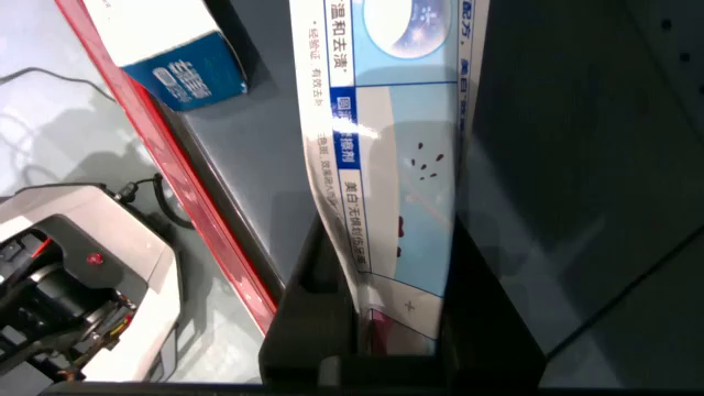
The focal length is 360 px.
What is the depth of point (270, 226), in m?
0.182
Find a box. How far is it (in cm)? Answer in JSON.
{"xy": [165, 42], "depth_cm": 13.4}
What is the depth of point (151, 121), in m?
0.177
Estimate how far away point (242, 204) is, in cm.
18.0
